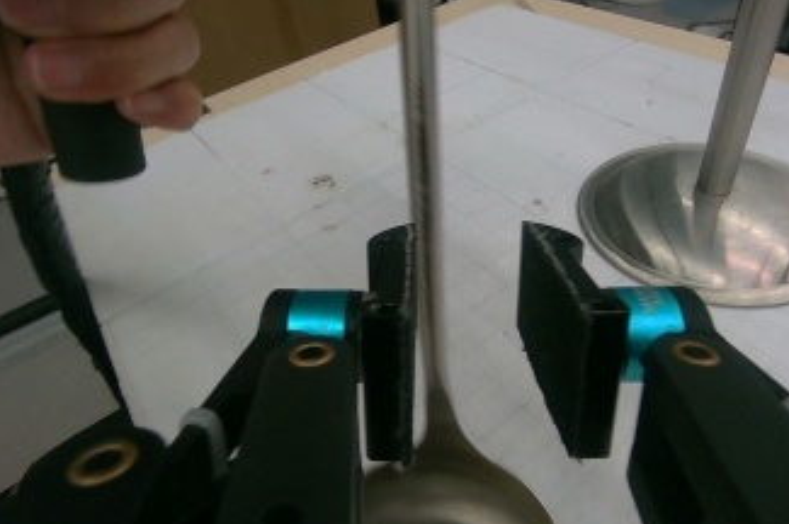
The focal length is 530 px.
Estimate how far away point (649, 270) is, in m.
0.28
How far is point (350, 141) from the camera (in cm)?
43.2
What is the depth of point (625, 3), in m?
2.41
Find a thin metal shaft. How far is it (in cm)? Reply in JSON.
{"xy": [756, 52], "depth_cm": 24.0}
